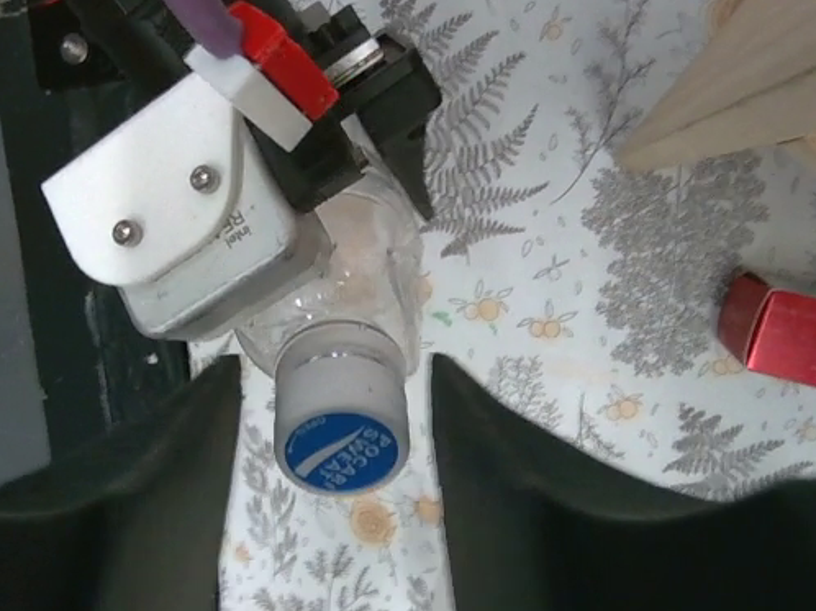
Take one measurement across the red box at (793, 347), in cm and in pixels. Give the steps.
Physical span ~ 4.0 cm
Edges: (784, 378), (810, 296)
Span in the image = sqrt((810 - 784)**2 + (378 - 296)**2) = 86 px
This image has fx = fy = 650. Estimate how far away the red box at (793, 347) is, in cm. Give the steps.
Distance = focal length * physical span / span in the image = 650 * 4.0 / 86 = 30.2 cm
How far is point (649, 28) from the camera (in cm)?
33.3
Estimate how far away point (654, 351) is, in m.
0.353
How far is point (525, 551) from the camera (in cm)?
6.9
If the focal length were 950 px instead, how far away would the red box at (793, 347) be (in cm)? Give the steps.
Distance = focal length * physical span / span in the image = 950 * 4.0 / 86 = 44.2 cm
